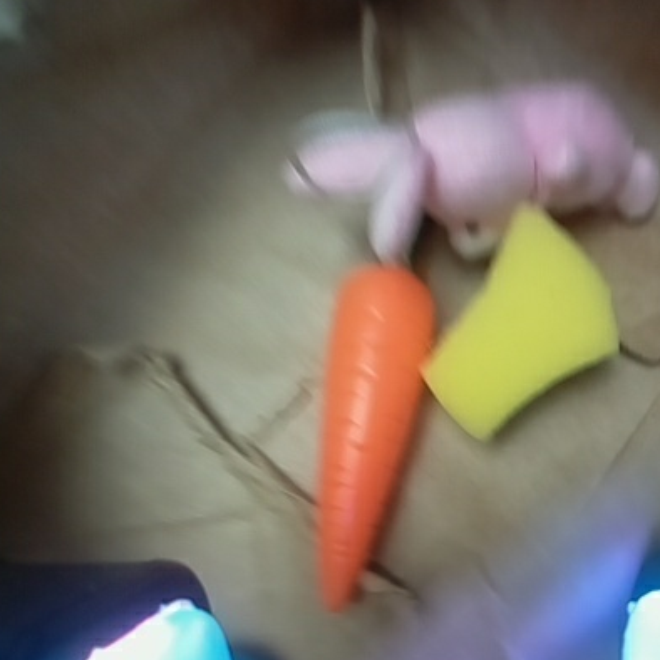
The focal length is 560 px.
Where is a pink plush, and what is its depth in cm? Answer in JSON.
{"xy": [496, 153], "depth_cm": 13.5}
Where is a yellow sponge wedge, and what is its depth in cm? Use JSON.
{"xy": [528, 325], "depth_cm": 14.5}
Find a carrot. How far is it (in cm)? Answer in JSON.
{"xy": [369, 424], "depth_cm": 15.2}
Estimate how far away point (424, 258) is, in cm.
17.7
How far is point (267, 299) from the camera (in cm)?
17.9
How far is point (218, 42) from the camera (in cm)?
16.7
